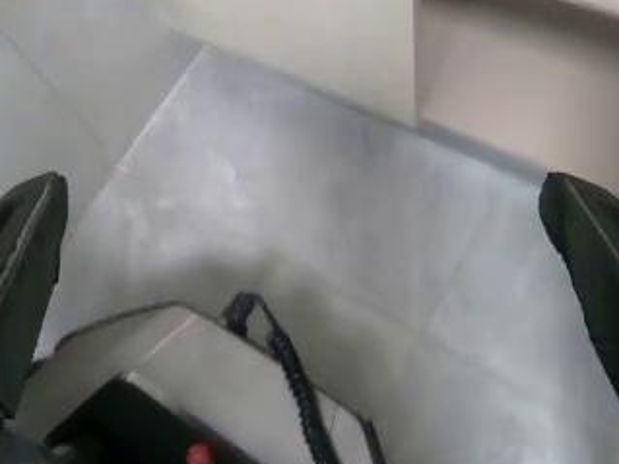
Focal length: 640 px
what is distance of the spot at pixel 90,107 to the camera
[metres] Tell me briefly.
The range from the camera to the spot at pixel 90,107 is 0.898 metres.
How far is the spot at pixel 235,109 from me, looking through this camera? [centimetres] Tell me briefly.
Measured from the camera, the spot at pixel 235,109 is 99.8 centimetres away.
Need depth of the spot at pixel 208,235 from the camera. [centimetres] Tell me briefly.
The distance between the lens and the spot at pixel 208,235 is 98.4 centimetres.
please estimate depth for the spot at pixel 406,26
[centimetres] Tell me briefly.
The range from the camera to the spot at pixel 406,26 is 55.8 centimetres.
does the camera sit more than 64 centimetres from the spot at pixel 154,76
yes
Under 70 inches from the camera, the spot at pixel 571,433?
yes
